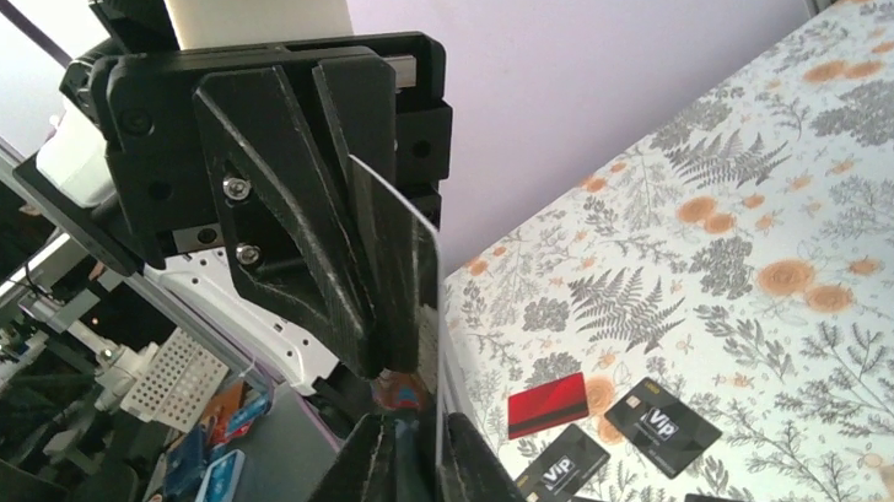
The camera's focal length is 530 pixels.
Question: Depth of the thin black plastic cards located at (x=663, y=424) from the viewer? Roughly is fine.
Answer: 43 centimeters

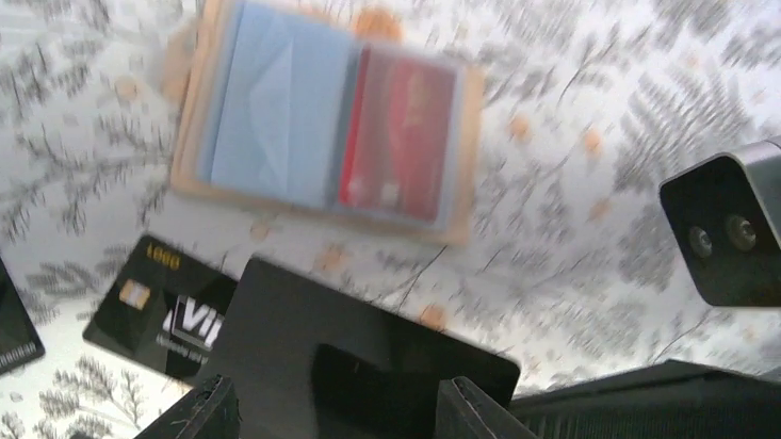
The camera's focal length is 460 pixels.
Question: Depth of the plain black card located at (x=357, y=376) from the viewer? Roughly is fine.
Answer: 13 centimeters

